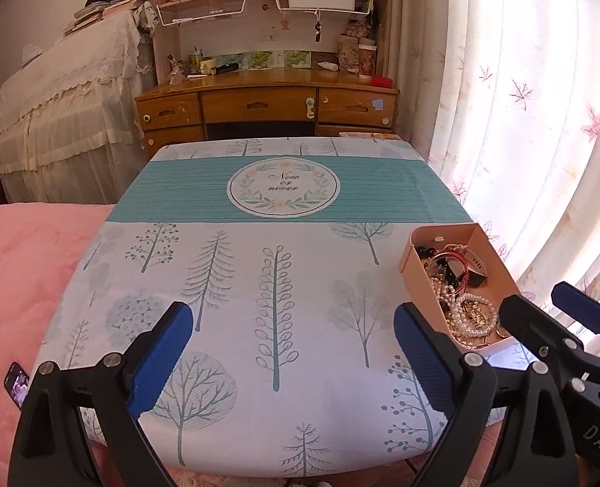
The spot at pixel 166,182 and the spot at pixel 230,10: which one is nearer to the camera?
spot at pixel 166,182
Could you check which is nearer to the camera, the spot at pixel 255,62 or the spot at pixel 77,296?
spot at pixel 77,296
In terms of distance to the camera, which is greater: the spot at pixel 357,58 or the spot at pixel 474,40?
spot at pixel 357,58
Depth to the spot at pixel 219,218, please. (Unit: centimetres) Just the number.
40.5
